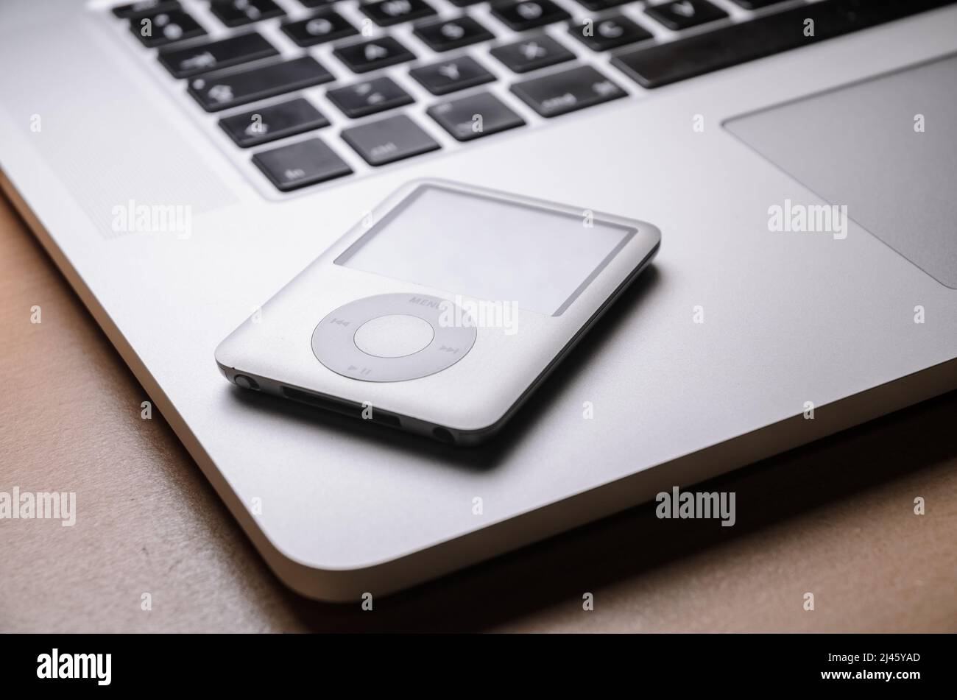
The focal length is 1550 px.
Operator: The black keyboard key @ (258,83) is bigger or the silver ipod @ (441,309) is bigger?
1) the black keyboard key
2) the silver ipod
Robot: 2
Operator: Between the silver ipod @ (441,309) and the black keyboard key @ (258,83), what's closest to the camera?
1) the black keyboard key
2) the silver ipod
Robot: 2
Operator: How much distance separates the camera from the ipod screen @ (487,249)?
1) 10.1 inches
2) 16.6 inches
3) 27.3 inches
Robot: 1
